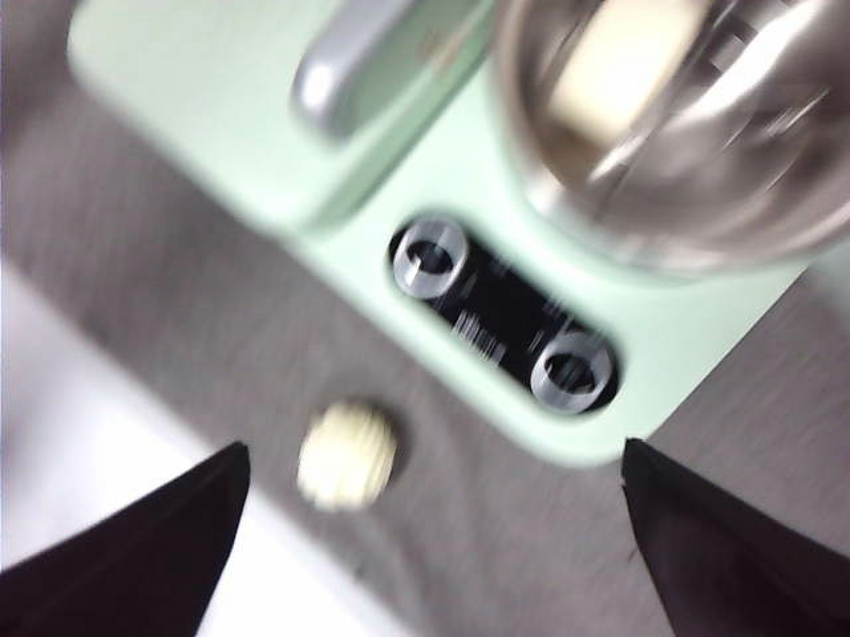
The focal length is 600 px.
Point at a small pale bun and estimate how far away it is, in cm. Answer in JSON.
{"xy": [347, 455], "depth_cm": 33.8}
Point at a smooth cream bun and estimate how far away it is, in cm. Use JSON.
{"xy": [624, 60], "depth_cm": 22.8}
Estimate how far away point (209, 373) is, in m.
0.375
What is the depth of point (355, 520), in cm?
36.4
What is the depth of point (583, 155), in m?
0.240
